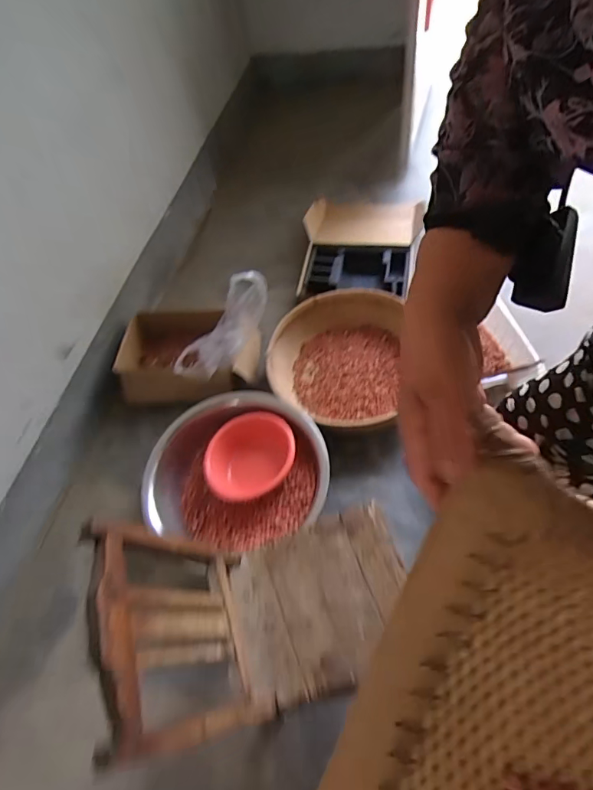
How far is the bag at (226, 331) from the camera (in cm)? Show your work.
Endpoints: (259, 272), (189, 377)
Real size ≈ 36.1 cm
Apparent size = √((259 - 189)² + (377 - 272)²) = 126 px
Focal length ≈ 440 px
Depth = focal length × real size / apparent size = 440 × 36.1 / 126 = 126.1 cm
